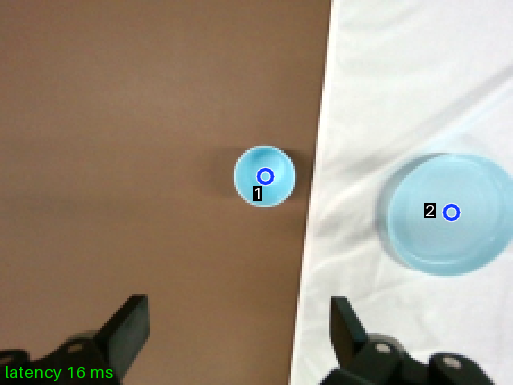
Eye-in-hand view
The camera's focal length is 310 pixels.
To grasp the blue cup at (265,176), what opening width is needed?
3.3 inches
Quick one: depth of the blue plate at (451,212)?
18.1 inches
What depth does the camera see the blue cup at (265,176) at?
17.9 inches
